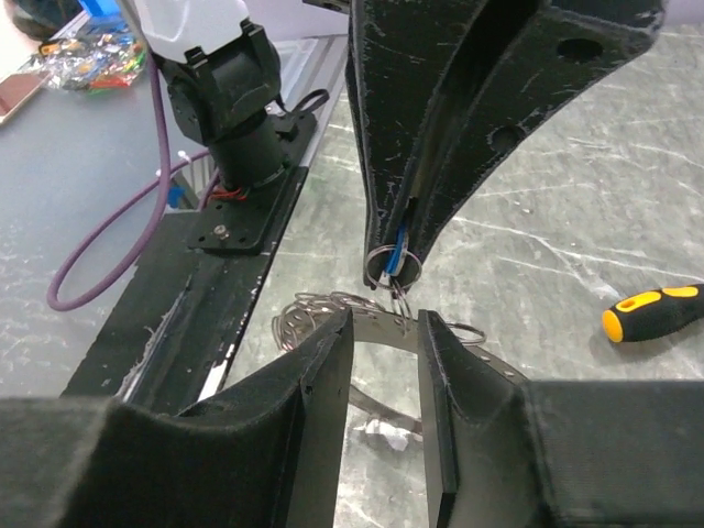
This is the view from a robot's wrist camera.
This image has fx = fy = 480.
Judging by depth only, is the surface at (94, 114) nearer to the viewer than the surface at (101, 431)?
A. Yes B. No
B. No
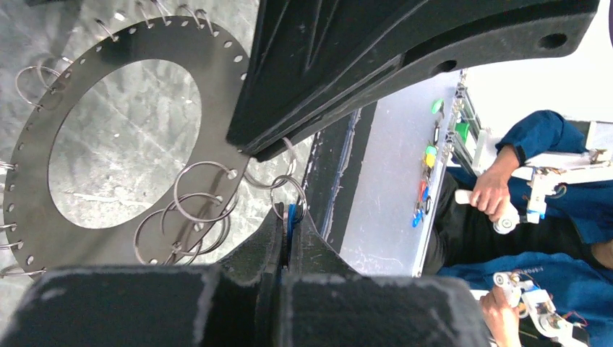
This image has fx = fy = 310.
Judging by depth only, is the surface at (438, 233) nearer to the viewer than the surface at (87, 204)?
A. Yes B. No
B. No
